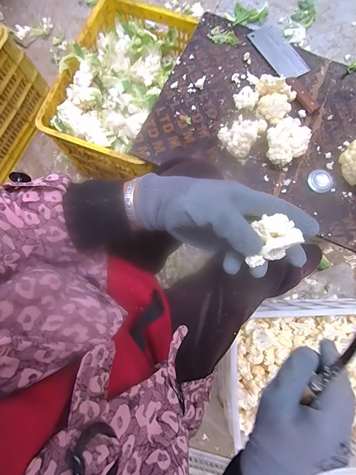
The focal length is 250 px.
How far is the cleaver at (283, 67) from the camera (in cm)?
72.0
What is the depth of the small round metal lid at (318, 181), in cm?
66.5
